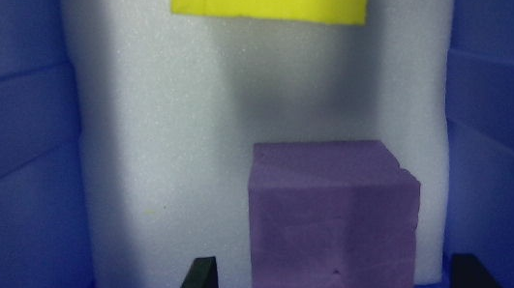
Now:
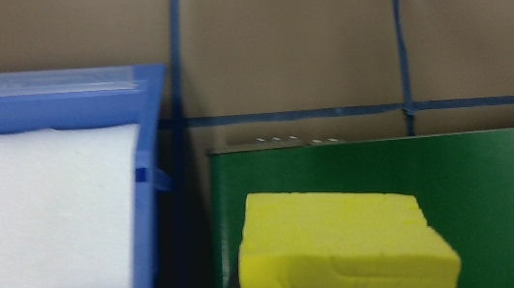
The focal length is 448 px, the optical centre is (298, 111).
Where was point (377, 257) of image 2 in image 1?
moved
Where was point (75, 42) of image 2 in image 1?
out of view
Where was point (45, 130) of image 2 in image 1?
out of view
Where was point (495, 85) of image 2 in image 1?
out of view
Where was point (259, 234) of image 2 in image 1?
moved
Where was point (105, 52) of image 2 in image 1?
out of view
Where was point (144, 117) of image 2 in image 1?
out of view
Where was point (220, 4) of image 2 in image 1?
out of view
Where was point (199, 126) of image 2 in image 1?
out of view
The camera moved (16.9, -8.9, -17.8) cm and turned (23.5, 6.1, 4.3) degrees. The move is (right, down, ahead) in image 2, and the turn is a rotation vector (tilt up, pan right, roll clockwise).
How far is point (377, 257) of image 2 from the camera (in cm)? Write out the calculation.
In image 1: it moved, so can't triangulate
Depth by eye ≈ 11.5 cm
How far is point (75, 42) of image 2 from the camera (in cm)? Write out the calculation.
In image 1: out of view, so can't triangulate
Depth by eye ≈ 44.8 cm
